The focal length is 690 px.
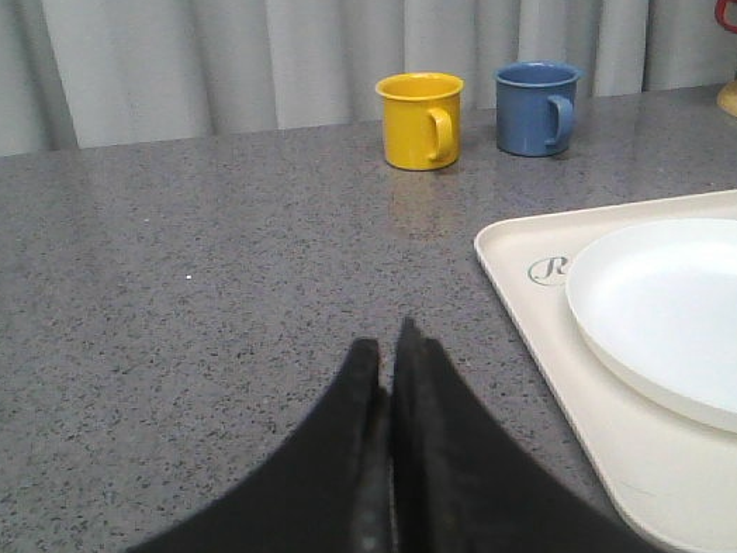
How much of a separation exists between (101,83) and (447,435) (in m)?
0.673

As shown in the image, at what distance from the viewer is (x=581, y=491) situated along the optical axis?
11.48 inches

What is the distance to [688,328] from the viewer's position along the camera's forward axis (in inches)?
14.73

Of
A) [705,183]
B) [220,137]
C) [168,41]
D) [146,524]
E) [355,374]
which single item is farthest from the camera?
[220,137]

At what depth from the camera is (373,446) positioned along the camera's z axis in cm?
9.0

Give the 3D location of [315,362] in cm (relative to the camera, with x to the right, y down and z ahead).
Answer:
(-2.8, 4.6, 37.8)

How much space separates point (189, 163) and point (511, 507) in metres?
0.618

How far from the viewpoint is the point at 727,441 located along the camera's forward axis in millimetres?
307

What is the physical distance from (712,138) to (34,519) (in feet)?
1.961

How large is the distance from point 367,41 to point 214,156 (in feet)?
0.638

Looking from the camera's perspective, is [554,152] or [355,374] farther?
[554,152]

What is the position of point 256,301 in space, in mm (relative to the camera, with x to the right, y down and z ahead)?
(-69, 15, 434)

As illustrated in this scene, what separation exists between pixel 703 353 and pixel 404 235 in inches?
8.47

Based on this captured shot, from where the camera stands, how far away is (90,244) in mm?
518

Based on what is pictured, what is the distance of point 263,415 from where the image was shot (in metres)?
0.346

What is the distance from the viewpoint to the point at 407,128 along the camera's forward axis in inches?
22.87

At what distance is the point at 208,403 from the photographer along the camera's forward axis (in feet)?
1.171

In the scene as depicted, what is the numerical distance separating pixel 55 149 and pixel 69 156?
4.5 cm

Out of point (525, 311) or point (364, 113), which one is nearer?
point (525, 311)

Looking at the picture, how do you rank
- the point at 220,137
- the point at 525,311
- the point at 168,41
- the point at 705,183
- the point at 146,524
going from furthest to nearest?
the point at 220,137 → the point at 168,41 → the point at 705,183 → the point at 525,311 → the point at 146,524

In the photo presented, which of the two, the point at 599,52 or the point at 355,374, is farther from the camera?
the point at 599,52

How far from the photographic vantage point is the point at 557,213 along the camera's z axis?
0.481 metres

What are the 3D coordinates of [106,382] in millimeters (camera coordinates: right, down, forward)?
(-138, 55, 378)
